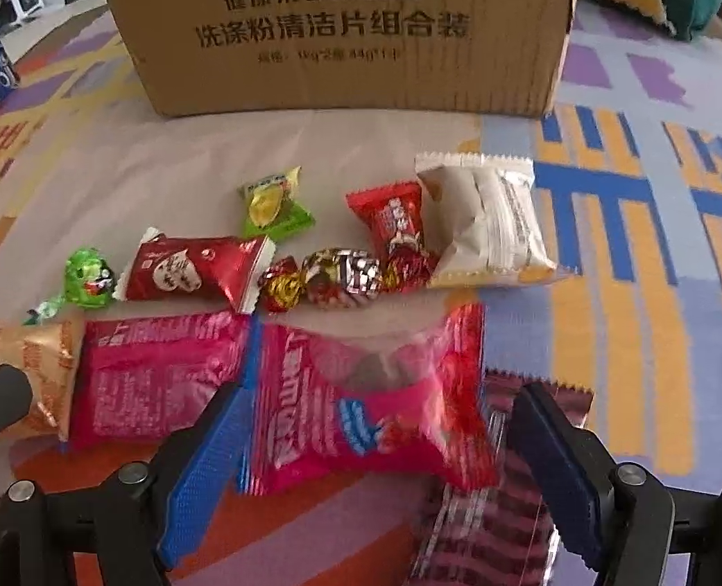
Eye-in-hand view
The Euclidean distance from the white packet at pixel column 486, row 215 to the red packet at pixel column 195, row 269 measures 102 mm.
Of the red packet at pixel column 195, row 269 and the pink packet at pixel column 368, row 402, the one farther from the camera is the red packet.
In the depth comparison of pixel column 311, row 323 and the dark striped wafer packet at pixel column 480, row 547, the closer one is the dark striped wafer packet at pixel column 480, row 547.
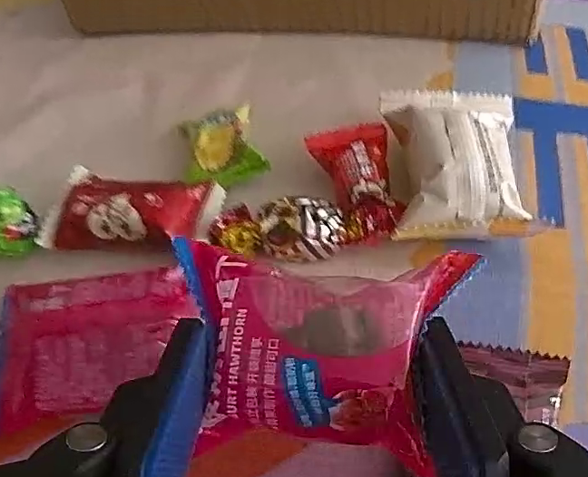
The Euclidean distance from pixel column 421, row 134 to the pink hawthorn packet at pixel column 321, row 337 measures 92 mm.
Of pixel column 443, row 349 and pixel column 43, row 238, the one farther from the camera is pixel column 43, row 238.
In the depth comparison of pixel column 345, row 316 and pixel column 421, row 134, the closer one is pixel column 345, row 316.
